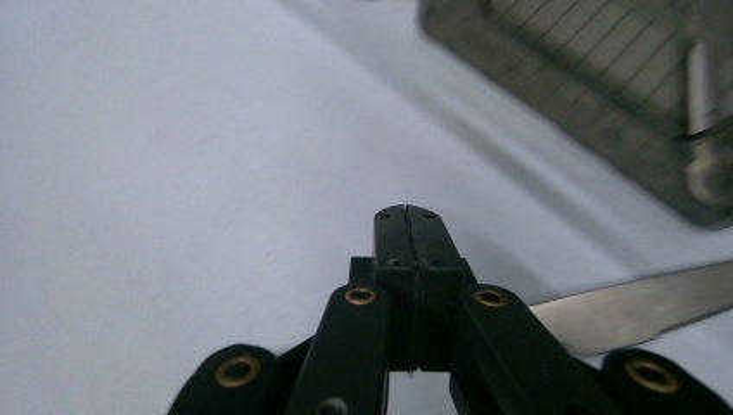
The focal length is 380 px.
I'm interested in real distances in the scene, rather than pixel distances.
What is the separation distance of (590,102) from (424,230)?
0.374 ft

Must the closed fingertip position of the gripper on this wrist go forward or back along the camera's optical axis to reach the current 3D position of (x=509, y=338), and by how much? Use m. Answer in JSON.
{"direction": "back", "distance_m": 0.053}

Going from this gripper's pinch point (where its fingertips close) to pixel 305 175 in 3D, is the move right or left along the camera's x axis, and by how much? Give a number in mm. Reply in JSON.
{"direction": "left", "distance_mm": 35}

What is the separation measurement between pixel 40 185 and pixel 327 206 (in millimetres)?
137

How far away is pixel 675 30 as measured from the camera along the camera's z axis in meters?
0.162

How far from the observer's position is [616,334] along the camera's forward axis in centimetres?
12.8

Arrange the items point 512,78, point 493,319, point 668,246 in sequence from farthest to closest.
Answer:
point 512,78, point 668,246, point 493,319

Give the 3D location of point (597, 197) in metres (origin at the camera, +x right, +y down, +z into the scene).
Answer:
(0.090, -0.004, 0.145)

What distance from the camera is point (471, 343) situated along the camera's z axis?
0.208 ft

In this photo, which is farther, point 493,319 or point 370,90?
point 370,90

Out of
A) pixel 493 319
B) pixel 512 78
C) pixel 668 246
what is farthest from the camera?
pixel 512 78

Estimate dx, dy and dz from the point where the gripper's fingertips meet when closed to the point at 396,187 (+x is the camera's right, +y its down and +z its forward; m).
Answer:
(0.004, -0.015, 0.042)

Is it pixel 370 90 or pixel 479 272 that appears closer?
pixel 479 272

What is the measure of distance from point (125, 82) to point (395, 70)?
13.5 centimetres

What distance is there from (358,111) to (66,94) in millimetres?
150

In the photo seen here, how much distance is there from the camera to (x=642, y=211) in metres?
0.142

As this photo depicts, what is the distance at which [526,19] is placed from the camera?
0.172m

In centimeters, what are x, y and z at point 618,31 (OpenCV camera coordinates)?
(11.2, -7.8, 16.5)

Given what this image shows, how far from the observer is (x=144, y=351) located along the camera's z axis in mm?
144

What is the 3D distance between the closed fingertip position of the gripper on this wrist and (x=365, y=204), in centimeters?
4.3

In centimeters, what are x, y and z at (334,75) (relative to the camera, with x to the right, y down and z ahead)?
(-1.5, -6.1, 17.5)

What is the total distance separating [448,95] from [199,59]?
0.405 ft

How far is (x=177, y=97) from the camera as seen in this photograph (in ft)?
0.591

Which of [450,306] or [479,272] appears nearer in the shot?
[450,306]

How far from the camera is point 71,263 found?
0.520 ft

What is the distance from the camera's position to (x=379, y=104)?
0.549 ft

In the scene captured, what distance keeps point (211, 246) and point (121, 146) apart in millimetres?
71
